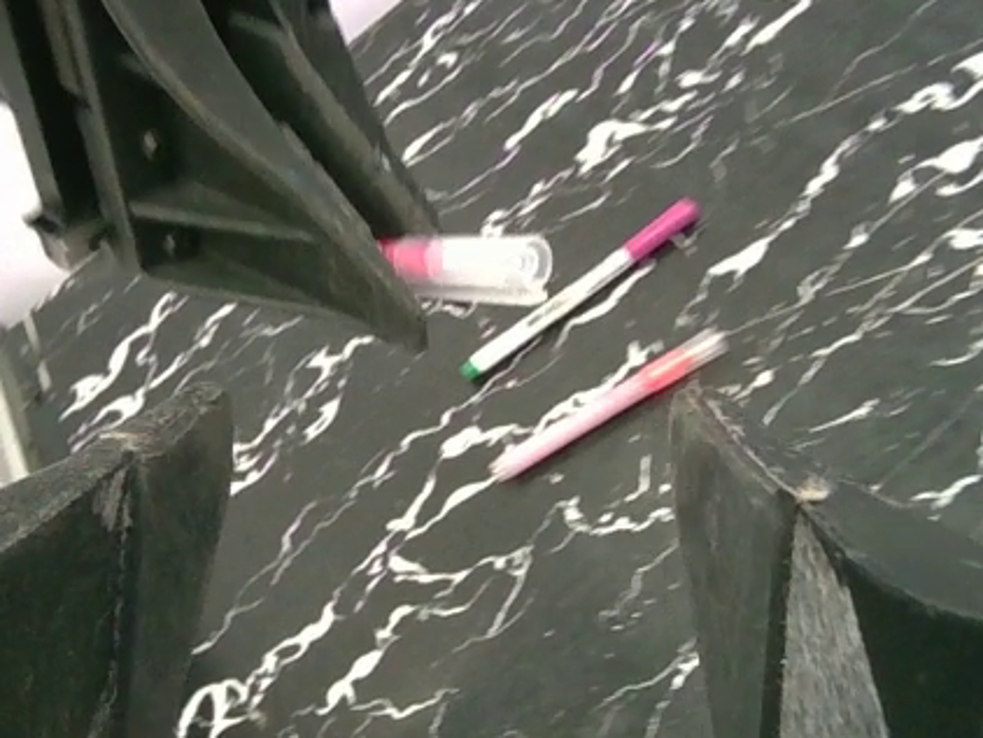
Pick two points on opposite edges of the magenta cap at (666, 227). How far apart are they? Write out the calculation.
Actual size: about 4.1 cm
Opposite edges: (632, 255), (695, 204)
Size in the image = sqrt((695 - 632)^2 + (255 - 204)^2) = 81 px
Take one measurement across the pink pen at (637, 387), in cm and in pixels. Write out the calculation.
Actual size: about 12.3 cm
Opposite edges: (491, 474), (724, 337)
Size in the image = sqrt((724 - 491)^2 + (474 - 337)^2) = 270 px
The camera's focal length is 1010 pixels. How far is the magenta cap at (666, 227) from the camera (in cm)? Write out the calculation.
Distance = focal length * actual size / size in the image = 1010 * 4.1 / 81 = 51.1 cm
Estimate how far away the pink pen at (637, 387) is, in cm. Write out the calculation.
Distance = focal length * actual size / size in the image = 1010 * 12.3 / 270 = 46.0 cm
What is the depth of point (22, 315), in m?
0.73
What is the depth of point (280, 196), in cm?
23.4
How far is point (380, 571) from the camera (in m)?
0.47
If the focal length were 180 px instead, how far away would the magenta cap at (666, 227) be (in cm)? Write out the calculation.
Distance = focal length * actual size / size in the image = 180 * 4.1 / 81 = 9.1 cm
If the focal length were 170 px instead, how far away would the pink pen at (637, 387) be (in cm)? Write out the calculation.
Distance = focal length * actual size / size in the image = 170 * 12.3 / 270 = 7.7 cm
